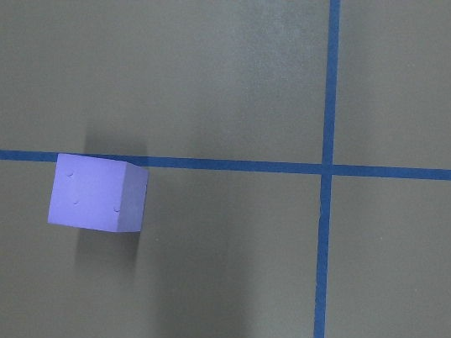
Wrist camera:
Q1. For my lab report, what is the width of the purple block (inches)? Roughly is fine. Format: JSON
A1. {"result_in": 3}

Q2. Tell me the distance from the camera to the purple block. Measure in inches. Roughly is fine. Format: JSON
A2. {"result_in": 13}

